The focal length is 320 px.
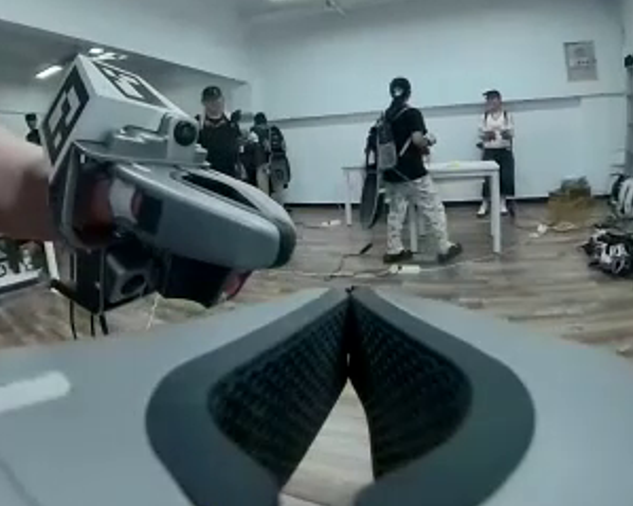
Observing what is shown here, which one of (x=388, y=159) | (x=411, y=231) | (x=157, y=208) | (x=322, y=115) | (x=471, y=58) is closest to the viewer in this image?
(x=157, y=208)

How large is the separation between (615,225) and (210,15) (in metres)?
5.76

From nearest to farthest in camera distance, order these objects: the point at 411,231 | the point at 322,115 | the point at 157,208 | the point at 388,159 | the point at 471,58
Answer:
the point at 157,208 → the point at 388,159 → the point at 411,231 → the point at 471,58 → the point at 322,115

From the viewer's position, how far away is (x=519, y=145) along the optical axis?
12.101 ft

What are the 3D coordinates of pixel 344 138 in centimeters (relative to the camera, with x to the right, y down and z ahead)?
(40.9, -172.7, 467.5)

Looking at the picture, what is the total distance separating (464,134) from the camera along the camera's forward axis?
12.966 feet

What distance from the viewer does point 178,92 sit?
211.29 inches

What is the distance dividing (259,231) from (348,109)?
478.0 centimetres

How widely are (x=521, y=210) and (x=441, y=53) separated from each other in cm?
244.0

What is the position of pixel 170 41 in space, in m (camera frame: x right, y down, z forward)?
(-1.917, -2.452, 3.216)

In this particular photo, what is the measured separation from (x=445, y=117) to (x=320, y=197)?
234.8 cm

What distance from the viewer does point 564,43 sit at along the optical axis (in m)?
2.87

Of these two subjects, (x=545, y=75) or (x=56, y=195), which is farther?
(x=545, y=75)

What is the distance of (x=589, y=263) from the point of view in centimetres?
203.5

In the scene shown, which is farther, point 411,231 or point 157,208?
point 411,231

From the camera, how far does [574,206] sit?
10.667ft

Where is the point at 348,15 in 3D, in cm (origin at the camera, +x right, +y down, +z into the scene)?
(41.8, -346.1, 382.7)

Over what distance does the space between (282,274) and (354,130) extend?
9.285 ft

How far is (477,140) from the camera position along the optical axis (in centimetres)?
391.4

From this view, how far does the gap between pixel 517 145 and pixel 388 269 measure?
2.87 m

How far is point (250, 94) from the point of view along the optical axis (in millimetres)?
4765

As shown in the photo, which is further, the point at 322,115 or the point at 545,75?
the point at 322,115

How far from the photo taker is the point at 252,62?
469.6 centimetres
